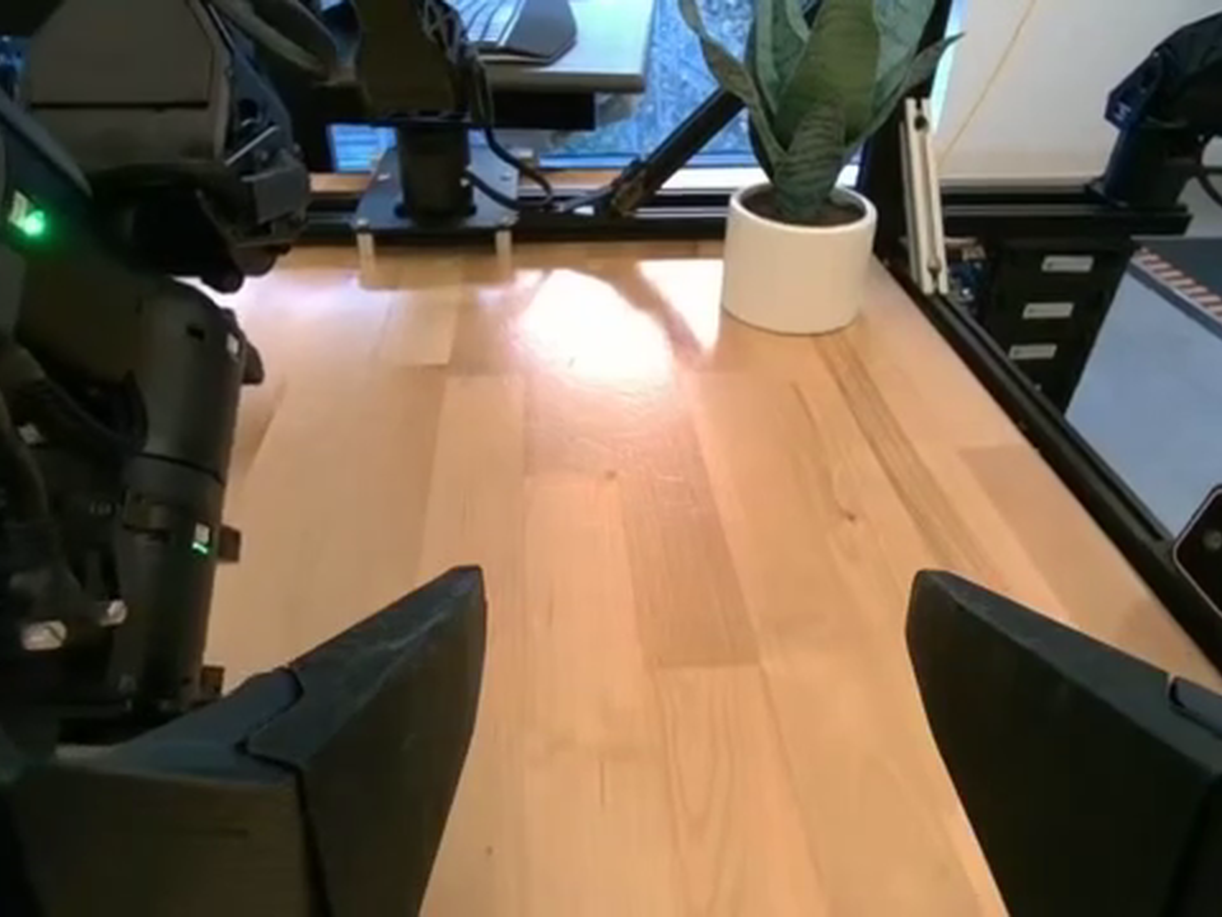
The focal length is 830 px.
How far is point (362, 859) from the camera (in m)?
0.069
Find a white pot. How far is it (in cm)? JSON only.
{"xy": [795, 250], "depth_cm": 52.1}
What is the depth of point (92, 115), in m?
0.214
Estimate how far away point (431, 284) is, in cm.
60.7
